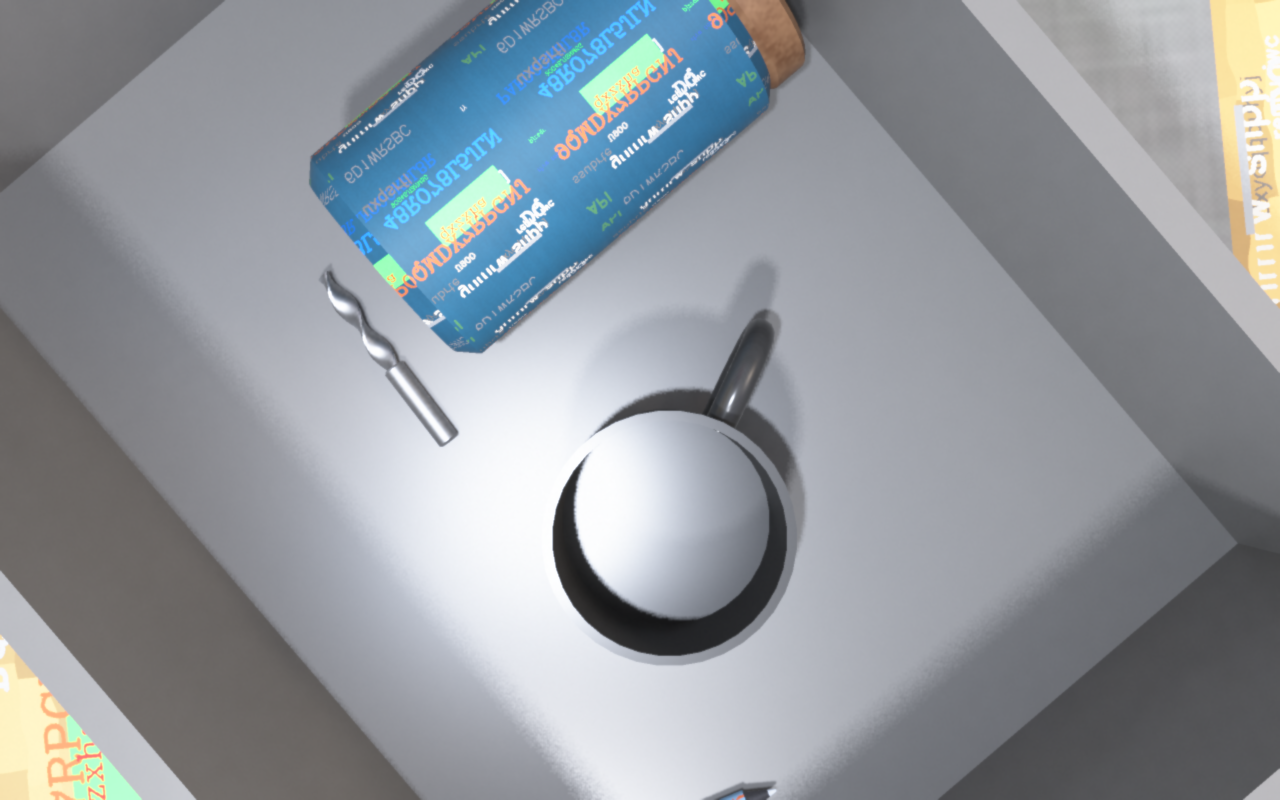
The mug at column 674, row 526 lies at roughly 0.583 metres from the camera.
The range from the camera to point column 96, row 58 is 0.549 metres.
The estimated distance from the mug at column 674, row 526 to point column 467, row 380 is 0.090 metres.
